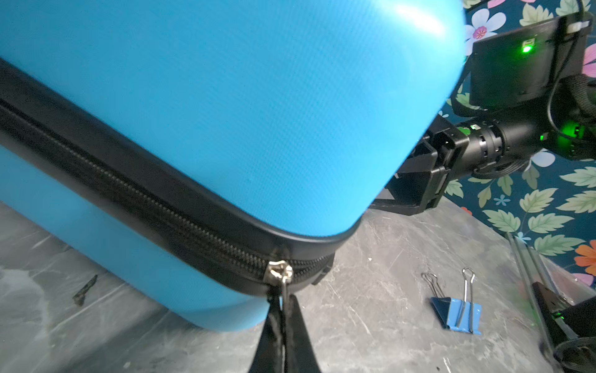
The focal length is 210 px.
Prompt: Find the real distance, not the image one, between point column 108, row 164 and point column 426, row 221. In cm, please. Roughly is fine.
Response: Around 51 centimetres.

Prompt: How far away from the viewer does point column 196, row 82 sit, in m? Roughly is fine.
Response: Around 0.06 metres.

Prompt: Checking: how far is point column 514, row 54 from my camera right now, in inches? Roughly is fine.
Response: Around 7 inches.

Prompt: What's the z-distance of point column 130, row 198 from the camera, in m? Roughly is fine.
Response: Around 0.09 metres.

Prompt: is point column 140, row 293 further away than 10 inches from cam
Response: No.

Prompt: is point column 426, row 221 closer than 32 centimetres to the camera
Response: No.

